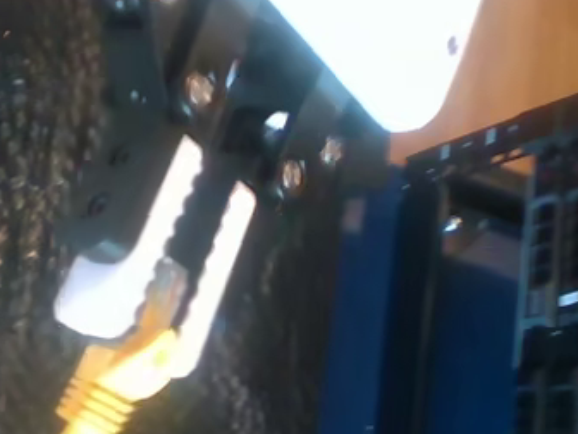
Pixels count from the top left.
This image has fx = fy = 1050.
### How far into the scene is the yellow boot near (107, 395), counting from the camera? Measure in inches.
About 10.0 inches.

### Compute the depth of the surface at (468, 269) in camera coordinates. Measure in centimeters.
About 76.7 centimeters.

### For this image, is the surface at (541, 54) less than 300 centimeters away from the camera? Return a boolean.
True

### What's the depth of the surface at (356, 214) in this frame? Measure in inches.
About 29.8 inches.

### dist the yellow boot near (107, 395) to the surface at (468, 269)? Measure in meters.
About 0.542 meters.

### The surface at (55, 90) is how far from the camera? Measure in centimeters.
About 57.8 centimeters.

